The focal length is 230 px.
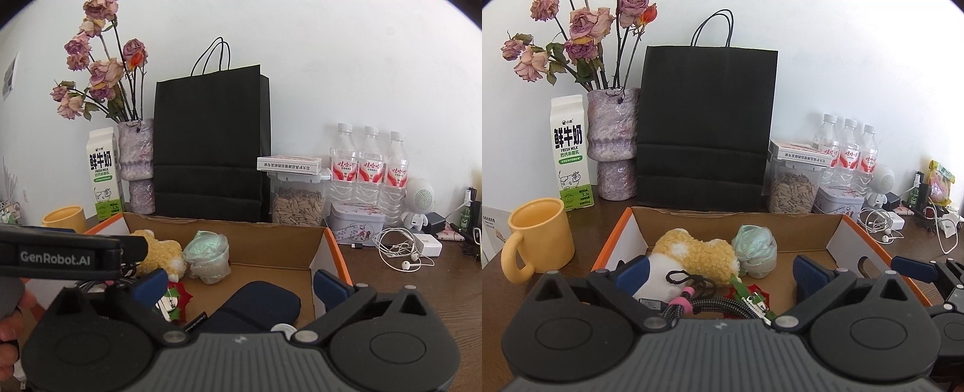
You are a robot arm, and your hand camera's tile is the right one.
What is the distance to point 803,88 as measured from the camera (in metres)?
0.461

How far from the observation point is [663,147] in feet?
1.356

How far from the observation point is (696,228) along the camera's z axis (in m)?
0.307

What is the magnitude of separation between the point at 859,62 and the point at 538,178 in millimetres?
997

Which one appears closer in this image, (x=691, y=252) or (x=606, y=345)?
(x=606, y=345)

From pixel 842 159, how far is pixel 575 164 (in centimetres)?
59.0

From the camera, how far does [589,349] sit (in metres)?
0.041

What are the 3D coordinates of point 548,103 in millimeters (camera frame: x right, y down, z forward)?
(-494, -277, 453)

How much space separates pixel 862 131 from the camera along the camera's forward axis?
48.2 centimetres

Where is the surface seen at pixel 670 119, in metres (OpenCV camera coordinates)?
(-0.095, -0.153, 0.394)

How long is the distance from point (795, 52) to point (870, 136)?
279 millimetres

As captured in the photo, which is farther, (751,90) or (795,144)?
(795,144)

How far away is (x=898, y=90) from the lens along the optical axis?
0.442 meters

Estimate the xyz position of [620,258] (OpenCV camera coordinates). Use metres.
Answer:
(-0.111, 0.063, 0.225)

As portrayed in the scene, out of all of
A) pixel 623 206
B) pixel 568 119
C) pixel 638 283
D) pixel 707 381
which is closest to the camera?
pixel 707 381

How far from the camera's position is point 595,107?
14.22 inches

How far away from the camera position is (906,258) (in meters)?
0.159

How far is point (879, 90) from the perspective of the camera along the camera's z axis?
44.9cm

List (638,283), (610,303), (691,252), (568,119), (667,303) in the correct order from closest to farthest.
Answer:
(610,303)
(638,283)
(667,303)
(691,252)
(568,119)

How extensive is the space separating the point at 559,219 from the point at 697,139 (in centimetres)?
27.7

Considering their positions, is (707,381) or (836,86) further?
(836,86)

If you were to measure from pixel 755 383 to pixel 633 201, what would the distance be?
18.71 inches

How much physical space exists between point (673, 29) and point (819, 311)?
56.8cm
